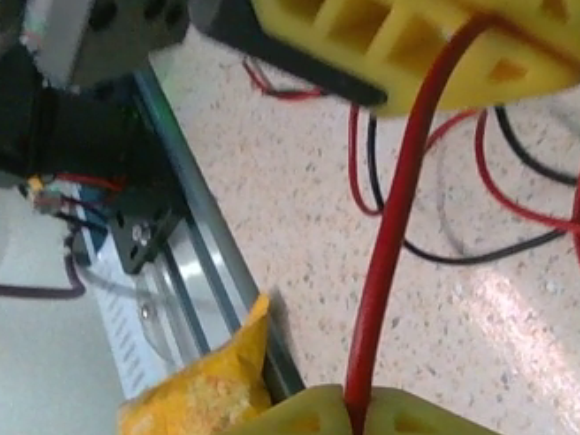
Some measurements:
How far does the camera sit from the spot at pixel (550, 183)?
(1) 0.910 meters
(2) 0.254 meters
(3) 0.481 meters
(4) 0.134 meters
(2)
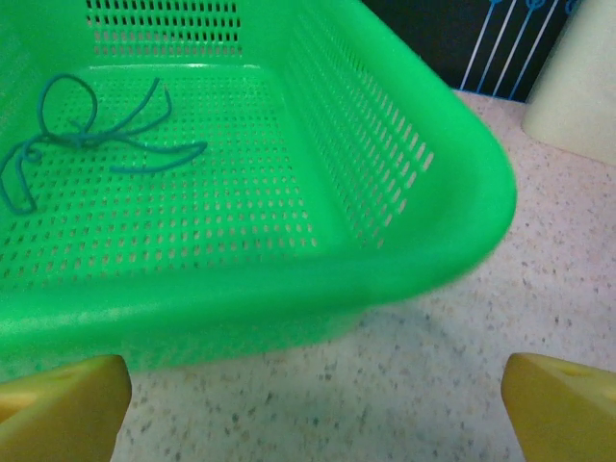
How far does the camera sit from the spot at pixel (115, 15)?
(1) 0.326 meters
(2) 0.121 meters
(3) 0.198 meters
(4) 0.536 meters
(1)
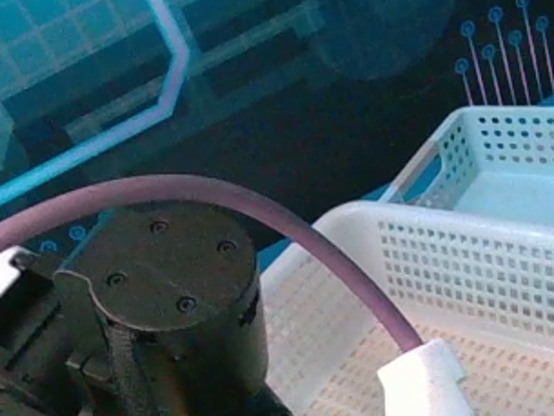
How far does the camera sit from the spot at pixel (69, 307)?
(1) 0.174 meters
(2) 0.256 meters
(2)
